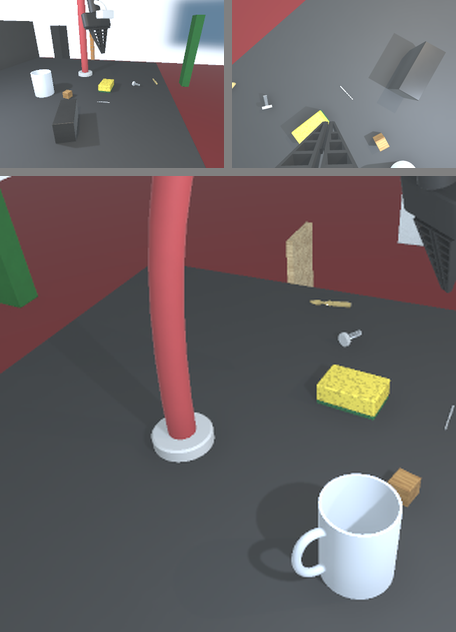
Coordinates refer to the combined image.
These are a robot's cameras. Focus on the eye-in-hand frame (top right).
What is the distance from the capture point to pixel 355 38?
322mm

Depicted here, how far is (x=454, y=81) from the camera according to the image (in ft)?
1.026

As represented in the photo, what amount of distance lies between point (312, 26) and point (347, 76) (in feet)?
0.619

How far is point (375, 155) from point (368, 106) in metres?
0.146

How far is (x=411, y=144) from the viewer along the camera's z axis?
312 millimetres

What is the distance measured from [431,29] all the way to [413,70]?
0.583 feet

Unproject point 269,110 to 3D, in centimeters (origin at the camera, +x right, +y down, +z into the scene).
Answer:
(-22.8, 8.0, 32.4)

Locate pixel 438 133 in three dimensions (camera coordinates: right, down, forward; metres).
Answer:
(0.278, 0.146, 0.310)

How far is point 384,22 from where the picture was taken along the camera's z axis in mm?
321

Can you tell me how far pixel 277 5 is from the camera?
1.296 metres

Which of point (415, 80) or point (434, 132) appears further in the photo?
point (434, 132)

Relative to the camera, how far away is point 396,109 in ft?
1.033

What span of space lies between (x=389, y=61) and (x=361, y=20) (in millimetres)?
149

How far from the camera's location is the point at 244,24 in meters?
1.301

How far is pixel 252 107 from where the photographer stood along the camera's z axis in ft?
1.066

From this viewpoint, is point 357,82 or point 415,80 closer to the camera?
point 415,80
